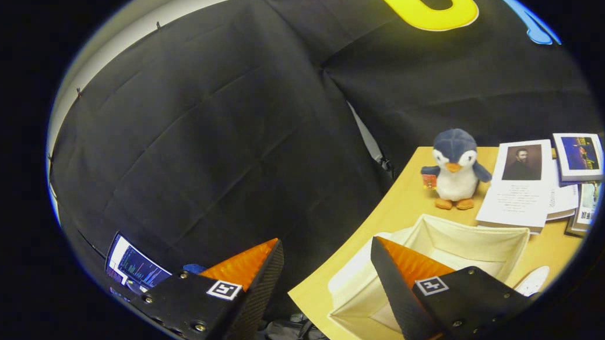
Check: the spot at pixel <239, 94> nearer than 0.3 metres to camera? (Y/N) N
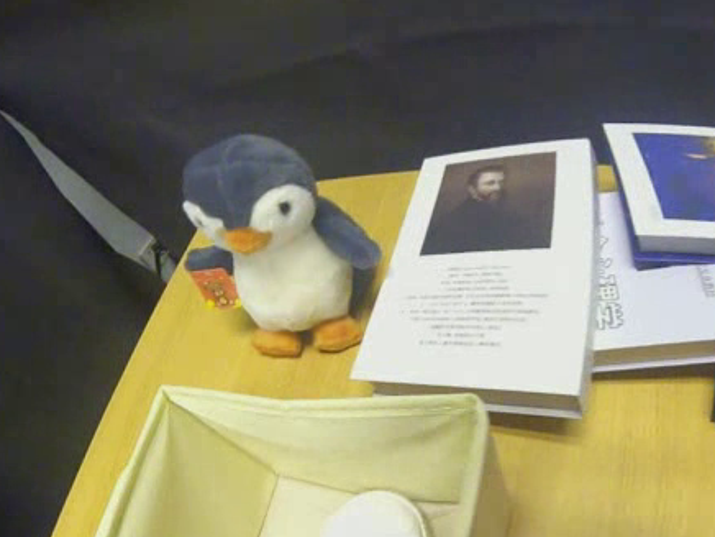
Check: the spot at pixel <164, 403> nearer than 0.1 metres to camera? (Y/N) N
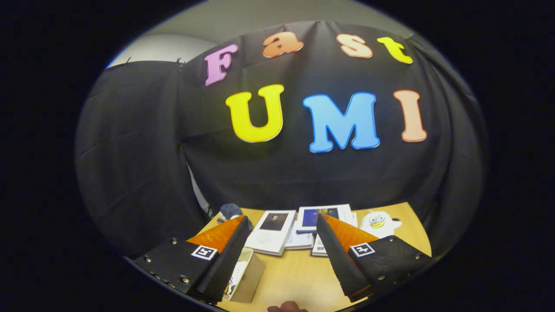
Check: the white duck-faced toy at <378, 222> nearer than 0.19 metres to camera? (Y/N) N
